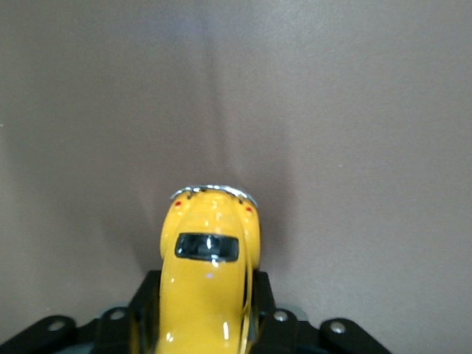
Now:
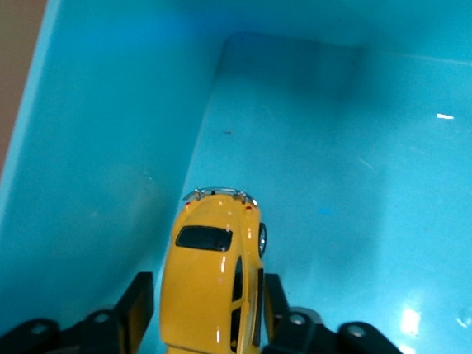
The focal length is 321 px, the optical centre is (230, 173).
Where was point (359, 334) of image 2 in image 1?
on the gripper
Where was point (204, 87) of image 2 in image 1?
out of view
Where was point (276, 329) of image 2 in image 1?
on the gripper
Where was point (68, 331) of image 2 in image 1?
on the gripper
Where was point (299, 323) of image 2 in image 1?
on the gripper
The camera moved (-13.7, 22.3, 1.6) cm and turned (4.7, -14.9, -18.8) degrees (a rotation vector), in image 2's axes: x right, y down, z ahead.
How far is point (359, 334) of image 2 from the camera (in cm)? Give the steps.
In image 1: it moves with the camera, so can't triangulate
Estimated depth ≈ 10.2 cm
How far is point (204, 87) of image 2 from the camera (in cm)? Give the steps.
In image 1: out of view, so can't triangulate
Estimated depth ≈ 18.5 cm
